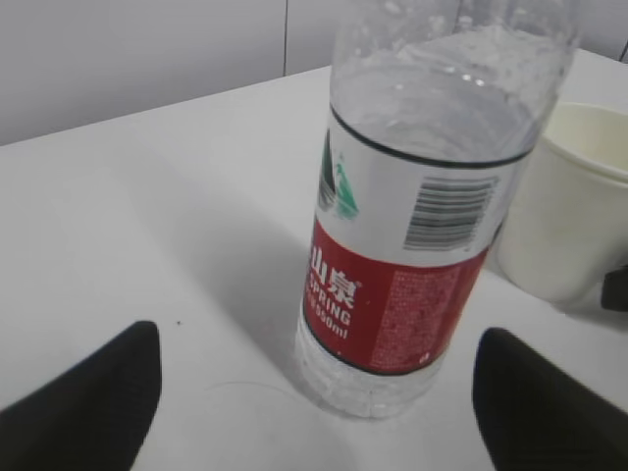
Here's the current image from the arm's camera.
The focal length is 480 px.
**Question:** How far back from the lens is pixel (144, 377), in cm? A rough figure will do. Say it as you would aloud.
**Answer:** eleven centimetres

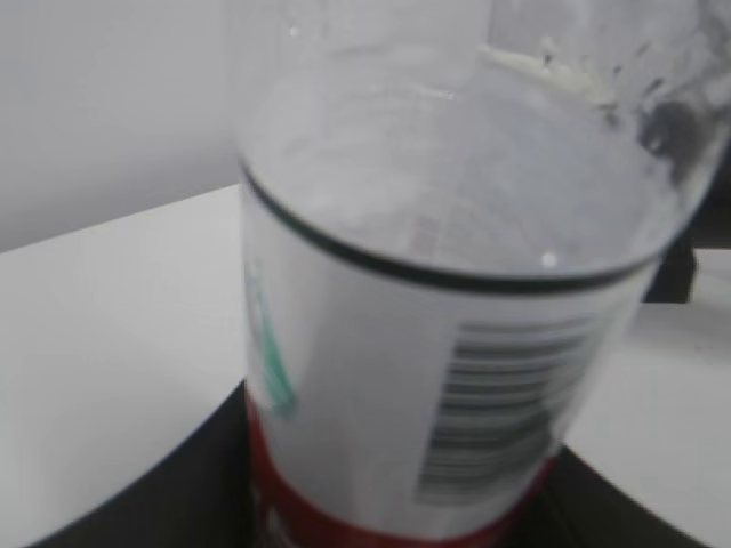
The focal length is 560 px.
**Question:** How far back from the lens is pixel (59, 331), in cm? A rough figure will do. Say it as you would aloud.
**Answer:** twenty-seven centimetres

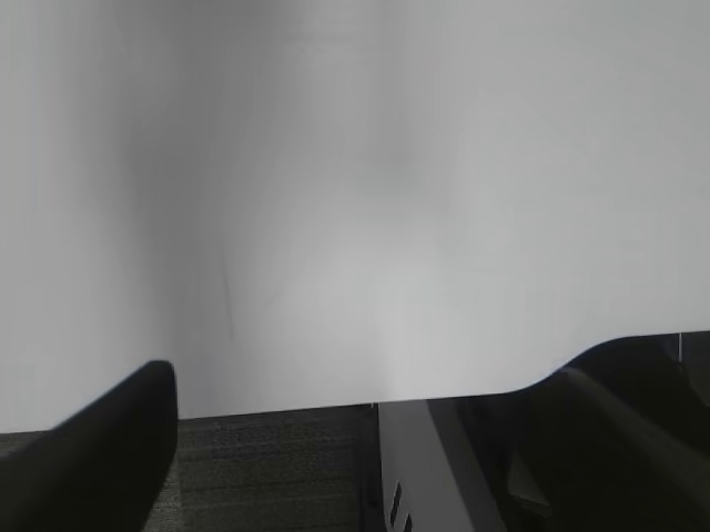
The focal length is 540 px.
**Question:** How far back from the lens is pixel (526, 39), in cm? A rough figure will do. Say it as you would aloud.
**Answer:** twenty-seven centimetres

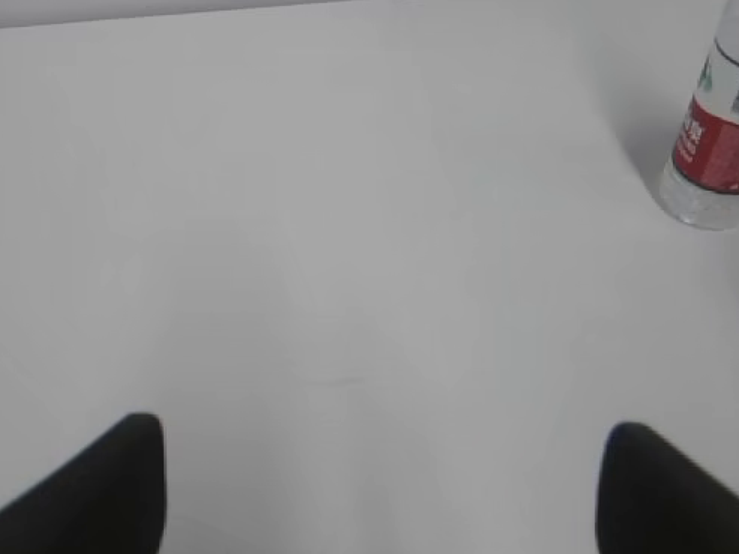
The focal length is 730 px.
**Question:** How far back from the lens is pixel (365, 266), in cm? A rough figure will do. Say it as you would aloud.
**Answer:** forty-eight centimetres

